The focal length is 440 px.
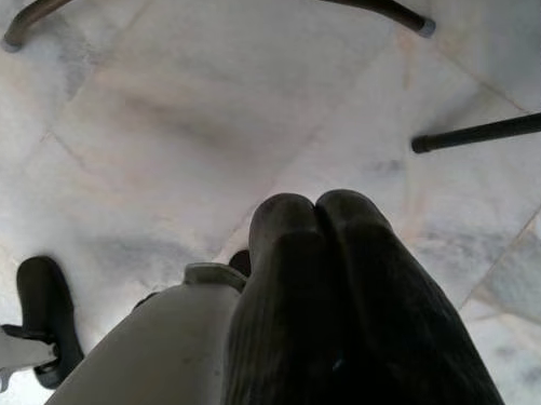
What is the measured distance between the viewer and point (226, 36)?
1.958 feet

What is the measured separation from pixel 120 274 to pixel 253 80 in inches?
13.09

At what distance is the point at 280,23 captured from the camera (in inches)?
23.49

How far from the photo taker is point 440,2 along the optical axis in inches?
23.61

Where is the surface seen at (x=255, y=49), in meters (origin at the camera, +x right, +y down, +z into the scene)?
(-0.021, -0.212, 0.600)

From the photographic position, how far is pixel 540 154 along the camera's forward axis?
63.3 cm

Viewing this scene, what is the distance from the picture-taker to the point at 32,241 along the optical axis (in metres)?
0.624

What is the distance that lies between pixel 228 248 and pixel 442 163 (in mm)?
327

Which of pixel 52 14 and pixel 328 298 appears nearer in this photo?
pixel 328 298

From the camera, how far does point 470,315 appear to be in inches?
25.15

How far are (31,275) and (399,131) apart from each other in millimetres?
554

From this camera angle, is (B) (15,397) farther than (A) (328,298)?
Yes

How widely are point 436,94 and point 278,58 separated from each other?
23.3cm

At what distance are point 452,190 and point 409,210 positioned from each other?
6.8 centimetres

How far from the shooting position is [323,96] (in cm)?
61.1

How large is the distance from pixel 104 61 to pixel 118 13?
6.9 centimetres

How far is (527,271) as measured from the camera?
638 millimetres

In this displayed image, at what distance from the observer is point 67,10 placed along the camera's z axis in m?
0.597

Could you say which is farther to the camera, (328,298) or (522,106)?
(522,106)

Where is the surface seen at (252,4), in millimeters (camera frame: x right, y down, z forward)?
(-26, -272, 593)

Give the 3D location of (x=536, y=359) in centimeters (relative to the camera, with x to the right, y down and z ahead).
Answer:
(38.7, 22.8, 64.7)
